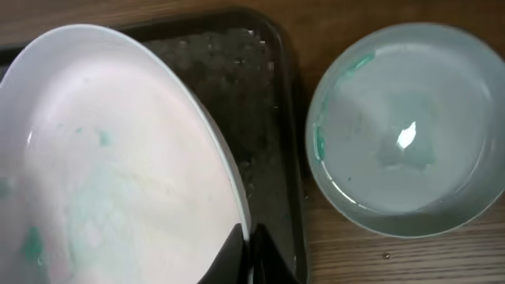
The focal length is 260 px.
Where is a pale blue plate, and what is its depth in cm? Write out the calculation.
Pixel: (398, 154)
Edge pixels: (404, 24), (404, 237)
Apparent span = 237 - 24 = 213 px
Physical span ≈ 19.1 cm
Depth = focal length * physical span / apparent span = 260 * 19.1 / 213 = 23.3 cm
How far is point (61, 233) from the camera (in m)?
0.163
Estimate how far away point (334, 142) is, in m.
0.250
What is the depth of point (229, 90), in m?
0.252
